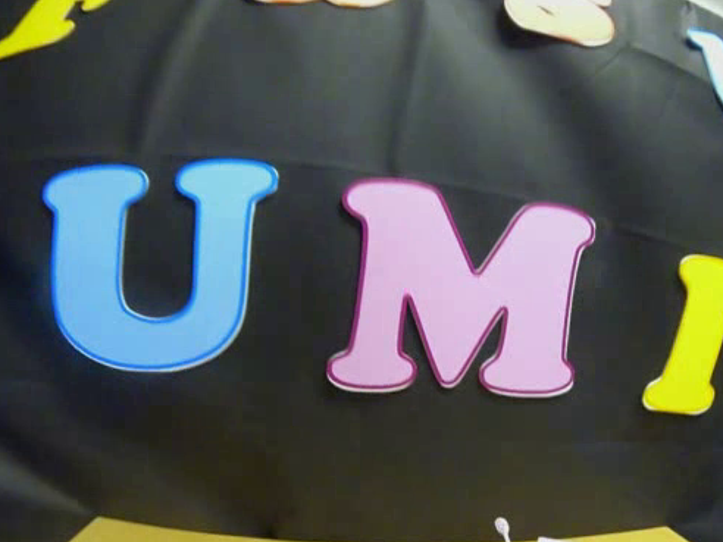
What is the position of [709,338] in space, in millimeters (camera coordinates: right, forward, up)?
(579, 629, -92)

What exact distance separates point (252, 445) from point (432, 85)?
0.626m

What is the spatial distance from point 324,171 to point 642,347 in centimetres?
55.0

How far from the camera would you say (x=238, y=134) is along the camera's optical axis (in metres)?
0.606

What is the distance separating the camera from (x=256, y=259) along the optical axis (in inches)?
23.51

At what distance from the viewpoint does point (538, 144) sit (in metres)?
0.623

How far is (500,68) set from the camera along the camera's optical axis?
2.061 feet

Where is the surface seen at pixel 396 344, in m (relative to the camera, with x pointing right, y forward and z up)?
(0.045, 0.602, -0.108)

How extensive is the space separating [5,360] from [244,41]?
24.81 inches

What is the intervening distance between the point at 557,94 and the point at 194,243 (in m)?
0.564

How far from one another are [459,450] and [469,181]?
0.428m

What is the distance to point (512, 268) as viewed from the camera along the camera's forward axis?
0.612 meters

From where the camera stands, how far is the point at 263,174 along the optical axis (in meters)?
0.601

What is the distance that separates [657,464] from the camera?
627 mm

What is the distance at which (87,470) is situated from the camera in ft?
1.893

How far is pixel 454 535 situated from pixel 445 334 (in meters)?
0.374

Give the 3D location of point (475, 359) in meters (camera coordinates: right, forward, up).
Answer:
(0.154, 0.611, -0.132)

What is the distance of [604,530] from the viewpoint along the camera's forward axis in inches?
24.60
